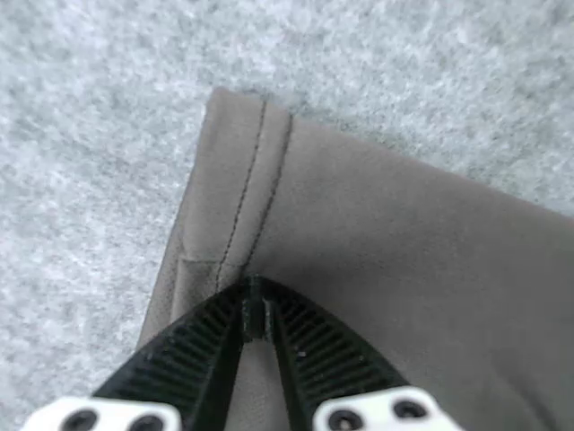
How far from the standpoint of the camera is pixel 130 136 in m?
0.107

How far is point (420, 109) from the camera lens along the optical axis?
0.358ft

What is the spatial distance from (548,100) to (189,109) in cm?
9.4

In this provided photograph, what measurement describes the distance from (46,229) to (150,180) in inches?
1.26

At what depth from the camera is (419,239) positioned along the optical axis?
11.4 cm

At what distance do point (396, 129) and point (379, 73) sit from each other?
1.6 cm

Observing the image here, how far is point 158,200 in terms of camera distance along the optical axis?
0.113 m

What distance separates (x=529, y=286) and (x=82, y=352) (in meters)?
0.135

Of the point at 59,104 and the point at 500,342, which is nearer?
the point at 59,104

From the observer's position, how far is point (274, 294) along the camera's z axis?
110mm

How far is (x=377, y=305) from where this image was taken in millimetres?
120

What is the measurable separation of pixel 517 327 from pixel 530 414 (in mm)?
32

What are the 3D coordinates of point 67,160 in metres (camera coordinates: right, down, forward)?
(-0.055, -0.013, 0.108)

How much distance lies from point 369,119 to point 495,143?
0.115 ft

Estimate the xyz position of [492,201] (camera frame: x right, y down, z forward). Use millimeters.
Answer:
(59, -3, 112)

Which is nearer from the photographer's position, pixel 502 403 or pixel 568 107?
pixel 568 107

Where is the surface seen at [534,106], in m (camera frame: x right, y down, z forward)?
(0.068, -0.028, 0.108)

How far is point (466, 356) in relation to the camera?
0.125 m

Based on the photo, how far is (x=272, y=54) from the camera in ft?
0.340

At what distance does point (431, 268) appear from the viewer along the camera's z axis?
0.117 meters
